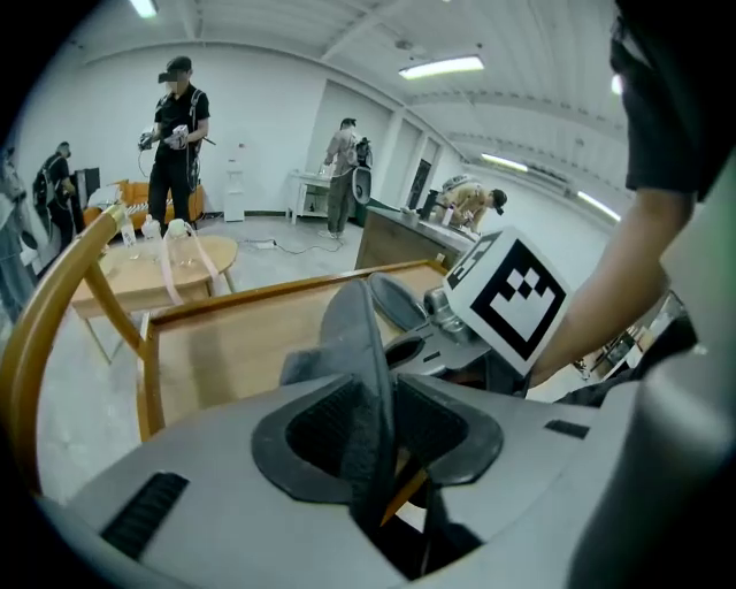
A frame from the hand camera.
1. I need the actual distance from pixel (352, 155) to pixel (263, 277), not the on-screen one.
Approximately 1.62 m.
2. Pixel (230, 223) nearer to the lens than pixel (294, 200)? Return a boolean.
True
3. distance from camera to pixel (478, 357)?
Looks like 0.10 m.
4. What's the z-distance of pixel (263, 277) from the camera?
Its depth is about 1.30 m.
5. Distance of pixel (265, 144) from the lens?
I'd say 1.88 m.
